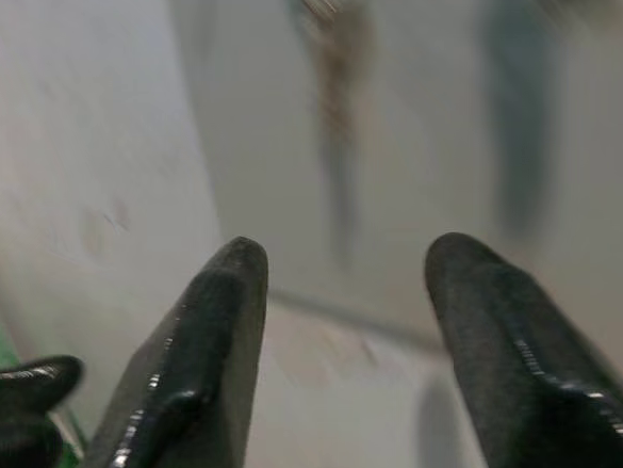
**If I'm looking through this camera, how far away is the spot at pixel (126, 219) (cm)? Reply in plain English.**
The distance between the lens and the spot at pixel (126, 219) is 37.0 cm.

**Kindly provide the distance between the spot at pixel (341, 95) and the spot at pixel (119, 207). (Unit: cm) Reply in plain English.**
In the real scene, the spot at pixel (341, 95) and the spot at pixel (119, 207) are separated by 28.7 cm, point to point.

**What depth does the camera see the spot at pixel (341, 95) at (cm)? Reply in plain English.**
The estimated depth of the spot at pixel (341, 95) from the camera is 14.5 cm.

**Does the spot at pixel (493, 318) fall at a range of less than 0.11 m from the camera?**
Yes.

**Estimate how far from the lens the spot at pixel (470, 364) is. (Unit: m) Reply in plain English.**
Seen from the camera, the spot at pixel (470, 364) lies at a depth of 0.077 m.

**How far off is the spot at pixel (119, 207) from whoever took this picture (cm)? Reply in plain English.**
In camera coordinates, the spot at pixel (119, 207) has a depth of 37.2 cm.

